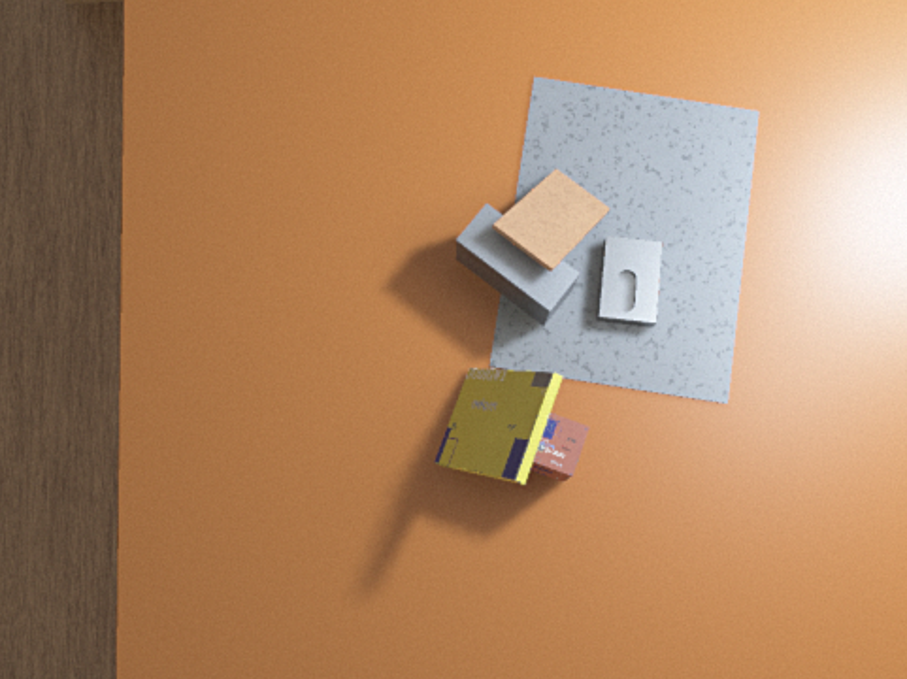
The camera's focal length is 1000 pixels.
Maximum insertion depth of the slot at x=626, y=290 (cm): 1.0
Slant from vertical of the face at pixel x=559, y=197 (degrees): 55
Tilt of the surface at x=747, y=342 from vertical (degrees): 90
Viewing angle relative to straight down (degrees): 12
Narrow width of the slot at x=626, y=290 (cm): 2.2
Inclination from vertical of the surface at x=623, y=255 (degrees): 90
